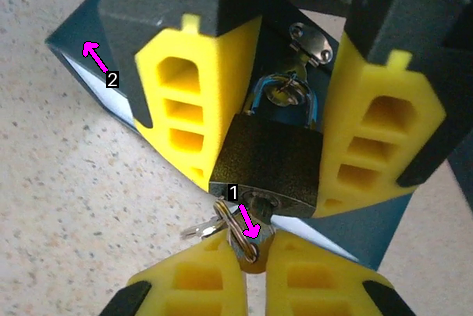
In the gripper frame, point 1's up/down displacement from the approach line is 0.9 cm up.
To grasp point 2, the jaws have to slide left.
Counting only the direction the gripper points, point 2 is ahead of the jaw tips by 4.9 cm.
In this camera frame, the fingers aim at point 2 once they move up.
